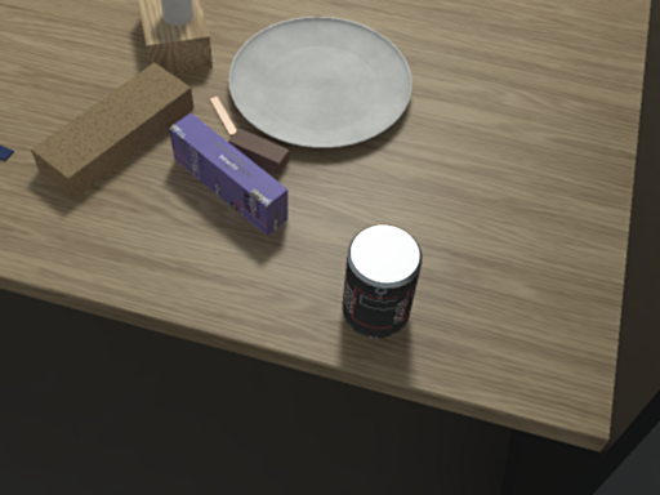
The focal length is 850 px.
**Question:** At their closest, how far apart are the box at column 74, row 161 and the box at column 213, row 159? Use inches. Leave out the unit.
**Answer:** 1.6

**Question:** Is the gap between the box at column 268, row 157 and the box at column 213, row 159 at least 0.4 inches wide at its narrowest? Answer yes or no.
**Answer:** yes

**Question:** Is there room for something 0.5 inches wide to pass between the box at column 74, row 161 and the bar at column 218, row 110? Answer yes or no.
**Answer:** yes

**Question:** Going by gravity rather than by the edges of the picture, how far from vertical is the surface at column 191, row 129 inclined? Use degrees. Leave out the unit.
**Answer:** 90

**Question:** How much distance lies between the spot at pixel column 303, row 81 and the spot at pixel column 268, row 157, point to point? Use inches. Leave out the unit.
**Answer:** 6.0

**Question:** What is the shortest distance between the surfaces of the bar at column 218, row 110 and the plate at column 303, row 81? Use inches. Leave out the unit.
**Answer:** 0.7

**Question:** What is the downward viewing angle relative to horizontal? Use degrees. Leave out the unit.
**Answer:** 56

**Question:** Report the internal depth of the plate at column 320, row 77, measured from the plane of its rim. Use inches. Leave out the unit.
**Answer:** 0.6

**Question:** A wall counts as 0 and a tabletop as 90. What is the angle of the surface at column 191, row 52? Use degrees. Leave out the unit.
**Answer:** 0

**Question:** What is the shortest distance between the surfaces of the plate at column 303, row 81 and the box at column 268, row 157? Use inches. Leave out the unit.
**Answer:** 0.4

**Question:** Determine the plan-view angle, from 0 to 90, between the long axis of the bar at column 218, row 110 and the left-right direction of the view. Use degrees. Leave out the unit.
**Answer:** 64

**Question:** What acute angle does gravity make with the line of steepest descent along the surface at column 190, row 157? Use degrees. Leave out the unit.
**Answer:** 0

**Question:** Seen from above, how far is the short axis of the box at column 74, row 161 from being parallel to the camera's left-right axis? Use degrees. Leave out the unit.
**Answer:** 37

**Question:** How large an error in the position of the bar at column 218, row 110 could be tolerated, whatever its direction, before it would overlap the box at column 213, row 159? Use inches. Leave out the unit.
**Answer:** 1.6

